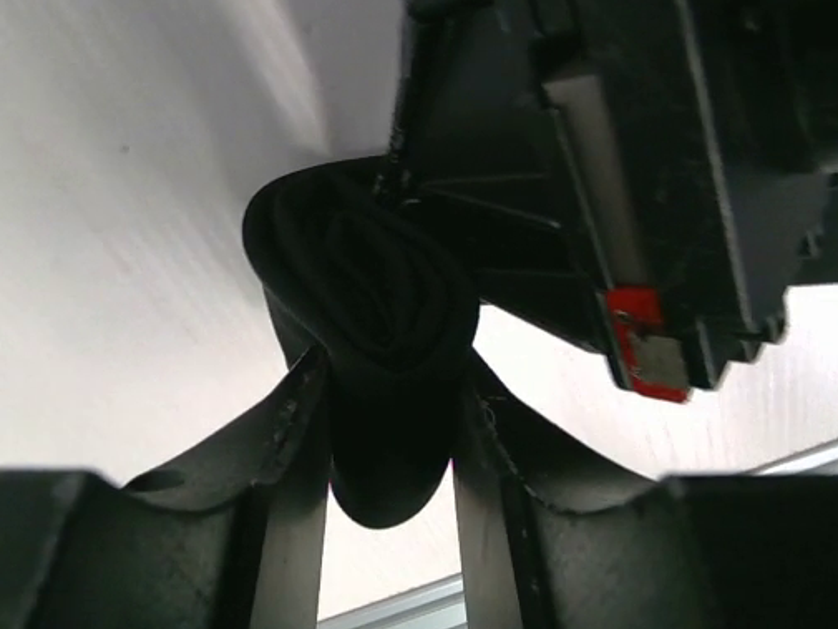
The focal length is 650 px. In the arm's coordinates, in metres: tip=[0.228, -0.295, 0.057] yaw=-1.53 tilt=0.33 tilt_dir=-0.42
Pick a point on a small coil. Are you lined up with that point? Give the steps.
Small coil: at (364, 294)
Spot straight below the gripper: (387, 351)
Error right in the picture ≈ -0.005 m
Error up in the picture ≈ 0.019 m
Picture right, in the arm's axes = (cos(yaw), sin(yaw)) = (cos(-1.53), sin(-1.53)) = (0.041, -0.999)
Picture up, in the arm's axes = (-sin(yaw), cos(yaw)) = (0.999, 0.041)
Move = error right × picture right + error up × picture up = -0.005 × (0.041, -0.999) + 0.019 × (0.999, 0.041) = (0.019, 0.006) m
New position = tip + move = (0.228, -0.295) + (0.019, 0.006) = (0.247, -0.289) m
Distance to move = √(0.019² + 0.006²) = 0.01992 m
Lined up (within 0.02 m)? 0.01992 < 0.02, so yes
